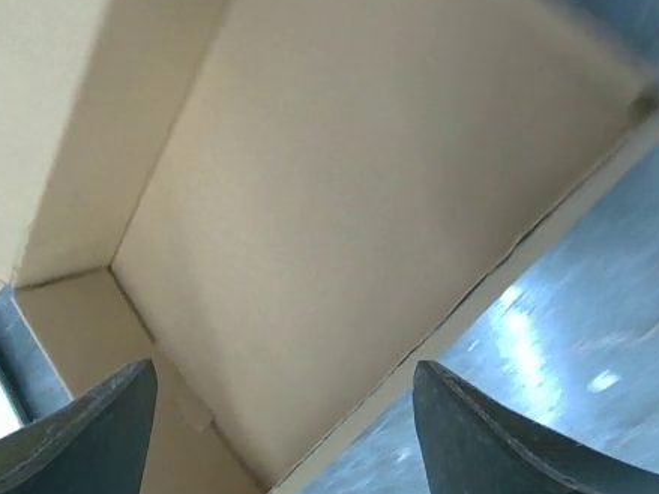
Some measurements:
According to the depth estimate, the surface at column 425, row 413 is 13.5cm from the camera.
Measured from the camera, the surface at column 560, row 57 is 21.8cm away.
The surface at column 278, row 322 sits 30.2cm from the camera.
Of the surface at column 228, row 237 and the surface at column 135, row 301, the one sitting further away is the surface at column 135, row 301.
